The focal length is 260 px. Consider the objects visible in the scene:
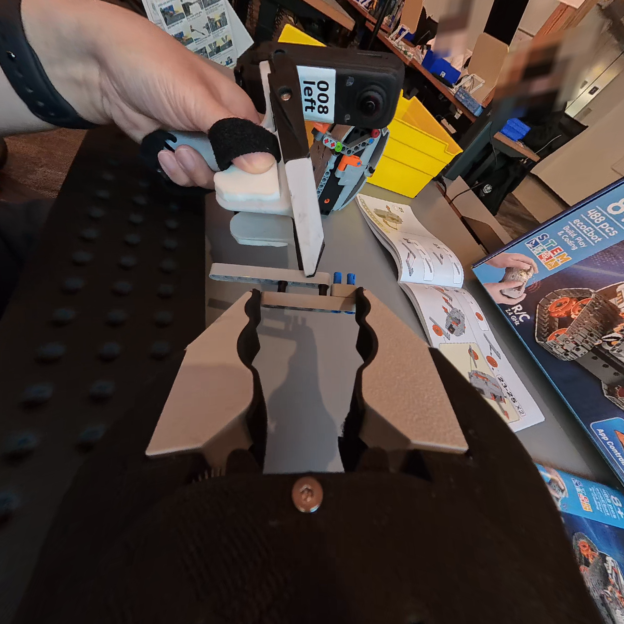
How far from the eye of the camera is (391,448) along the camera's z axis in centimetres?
6.6

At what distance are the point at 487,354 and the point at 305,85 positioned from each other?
332 millimetres

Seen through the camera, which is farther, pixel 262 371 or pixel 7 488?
pixel 262 371

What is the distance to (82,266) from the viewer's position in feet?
0.53

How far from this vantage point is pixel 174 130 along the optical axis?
18.3cm

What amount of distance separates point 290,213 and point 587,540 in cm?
36.0

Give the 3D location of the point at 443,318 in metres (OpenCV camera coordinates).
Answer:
(0.156, 0.007, 0.310)

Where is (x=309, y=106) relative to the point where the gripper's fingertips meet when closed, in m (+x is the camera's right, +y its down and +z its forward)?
(-0.001, -0.155, 0.061)

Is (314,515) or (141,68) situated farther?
(141,68)

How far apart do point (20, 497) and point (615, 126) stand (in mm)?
8332

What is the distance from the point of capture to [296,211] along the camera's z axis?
5.80 inches

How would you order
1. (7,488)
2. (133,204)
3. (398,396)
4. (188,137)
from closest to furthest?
(398,396) < (7,488) < (188,137) < (133,204)

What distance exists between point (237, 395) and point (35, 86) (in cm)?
22.6

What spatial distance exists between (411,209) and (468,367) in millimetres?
309

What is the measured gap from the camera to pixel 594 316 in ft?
0.95

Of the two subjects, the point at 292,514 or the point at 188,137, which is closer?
the point at 292,514

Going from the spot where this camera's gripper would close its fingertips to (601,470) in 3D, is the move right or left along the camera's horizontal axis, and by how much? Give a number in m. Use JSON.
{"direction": "right", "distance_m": 0.318}

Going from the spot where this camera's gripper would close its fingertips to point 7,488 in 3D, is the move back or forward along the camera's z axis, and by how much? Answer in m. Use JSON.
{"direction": "back", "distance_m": 0.051}

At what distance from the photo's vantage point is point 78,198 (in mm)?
188

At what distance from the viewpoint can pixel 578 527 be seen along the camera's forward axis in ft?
0.74

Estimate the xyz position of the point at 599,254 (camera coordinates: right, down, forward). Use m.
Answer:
(0.328, -0.065, 0.298)

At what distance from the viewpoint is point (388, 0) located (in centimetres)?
221.5

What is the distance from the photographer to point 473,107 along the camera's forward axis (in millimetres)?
1753

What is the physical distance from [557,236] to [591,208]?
0.04 meters

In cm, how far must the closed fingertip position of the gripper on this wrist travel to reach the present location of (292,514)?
11.7

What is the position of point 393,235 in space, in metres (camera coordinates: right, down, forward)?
(0.110, -0.103, 0.355)

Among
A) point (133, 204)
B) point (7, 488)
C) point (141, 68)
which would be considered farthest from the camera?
point (133, 204)
